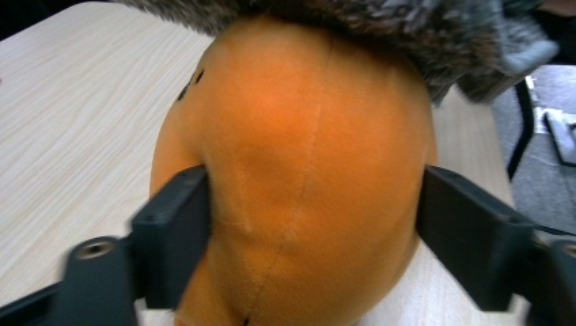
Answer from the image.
> Tell me the distance from the viewpoint to the point at (405, 163). Reply in plain English.
That's 7.9 cm.
> I'd like the distance from the camera to the point at (262, 246). Reply in plain English.
The camera is 7.5 cm from the point at (262, 246).
> how far the point at (425, 261) from the point at (311, 112)
Reply in plain English.
I'd say 13.2 cm.
> Tell me: the point at (303, 12) or the point at (446, 128), which is nearer the camera? Reply in plain English.
The point at (303, 12), by the look of it.
